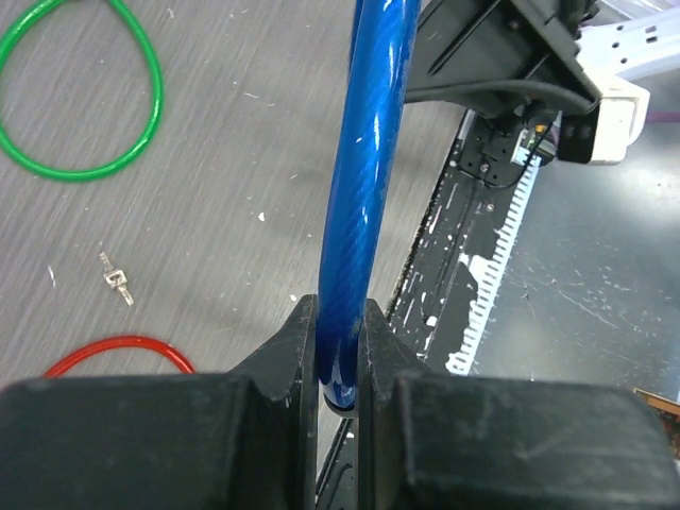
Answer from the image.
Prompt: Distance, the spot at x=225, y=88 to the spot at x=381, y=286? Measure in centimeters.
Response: The distance from the spot at x=225, y=88 to the spot at x=381, y=286 is 32 cm.

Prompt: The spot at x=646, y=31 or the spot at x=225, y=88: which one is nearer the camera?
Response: When the spot at x=646, y=31 and the spot at x=225, y=88 are compared by distance to the camera, the closer is the spot at x=646, y=31.

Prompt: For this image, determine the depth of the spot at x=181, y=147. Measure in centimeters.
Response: The spot at x=181, y=147 sits 50 cm from the camera.

